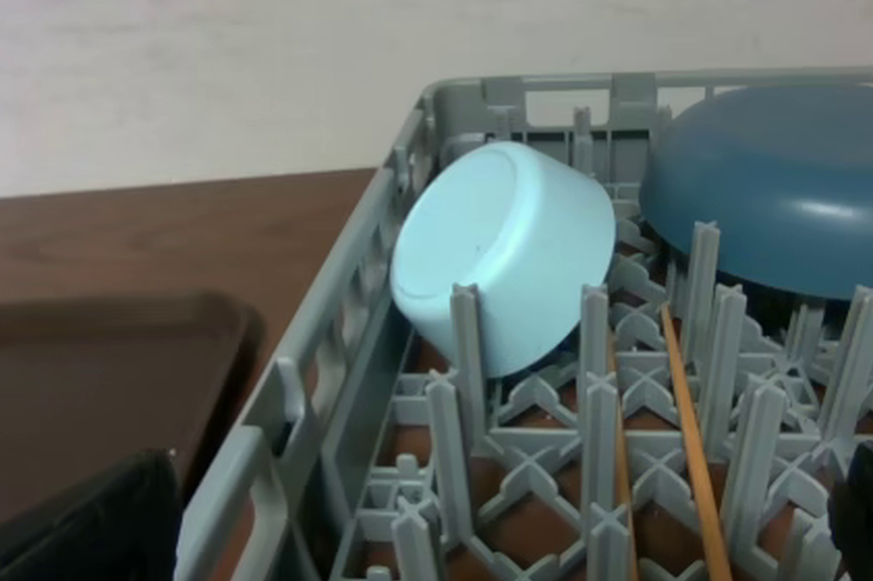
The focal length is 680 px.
Prompt: Tell me which way, left or right, the TCP should go for the brown tray at (x=3, y=397). Answer in a sentence.
Response: Pretty sure it's left.

Prompt: If I'm looking through this camera, how far away is the brown tray at (x=3, y=397) in centimetres? Roughly is fine. Tell me briefly.
Response: Estimated at 37 centimetres.

Prompt: Is the gripper going to be short of the white bowl at (x=507, y=233) even after moving 41 centimetres in the direction it points?
Response: Nope

